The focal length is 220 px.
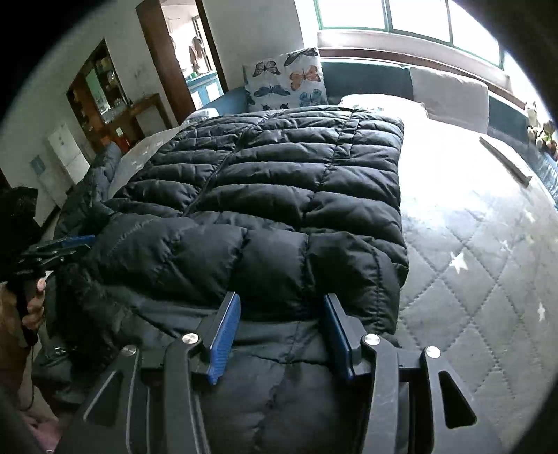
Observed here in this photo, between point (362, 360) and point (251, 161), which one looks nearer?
point (362, 360)

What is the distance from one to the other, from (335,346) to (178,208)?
205mm

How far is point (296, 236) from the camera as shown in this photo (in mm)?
134

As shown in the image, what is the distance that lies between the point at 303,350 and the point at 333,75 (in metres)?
1.46

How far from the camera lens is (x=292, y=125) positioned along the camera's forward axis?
0.884ft

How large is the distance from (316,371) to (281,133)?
0.27 metres

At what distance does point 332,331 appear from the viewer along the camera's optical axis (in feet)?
0.29

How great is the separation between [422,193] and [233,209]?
7.76 inches

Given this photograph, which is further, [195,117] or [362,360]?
[195,117]

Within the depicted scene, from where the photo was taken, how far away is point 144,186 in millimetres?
241

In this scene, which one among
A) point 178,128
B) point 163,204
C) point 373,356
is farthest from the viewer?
point 178,128

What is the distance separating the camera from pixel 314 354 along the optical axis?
9.4 centimetres

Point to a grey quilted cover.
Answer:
(470, 279)

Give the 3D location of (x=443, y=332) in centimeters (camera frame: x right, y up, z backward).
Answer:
(11.6, -6.6, -10.7)

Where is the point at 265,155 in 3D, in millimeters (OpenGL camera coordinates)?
(-16, 96, -231)

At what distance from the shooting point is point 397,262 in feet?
0.39

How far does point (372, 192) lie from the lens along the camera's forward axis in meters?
0.16

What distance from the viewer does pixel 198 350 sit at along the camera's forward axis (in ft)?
0.23

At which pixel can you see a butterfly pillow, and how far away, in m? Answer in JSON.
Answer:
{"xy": [289, 80], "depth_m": 1.066}
